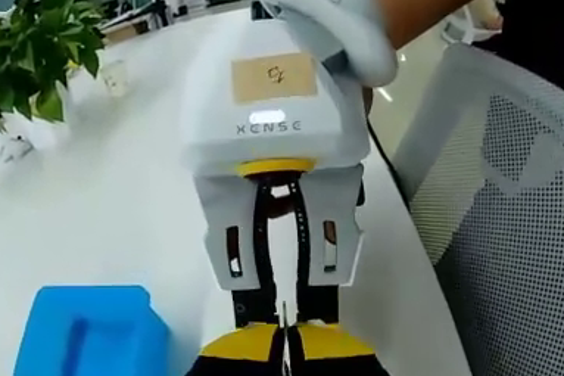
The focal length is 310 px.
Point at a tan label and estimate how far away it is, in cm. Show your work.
Position in the image: (273, 75)
Opposite edges: (233, 82), (313, 73)
Span in pixels = sqrt((313 - 233)**2 + (82 - 73)**2) = 81 px
Physical span ~ 2.4 cm
Depth = focal length * physical span / span in pixels = 310 * 2.4 / 81 = 9.2 cm
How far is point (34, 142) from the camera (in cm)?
53.0
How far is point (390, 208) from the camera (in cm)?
29.6
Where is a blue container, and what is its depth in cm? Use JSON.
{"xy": [93, 348], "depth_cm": 20.6}
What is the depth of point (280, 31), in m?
0.092
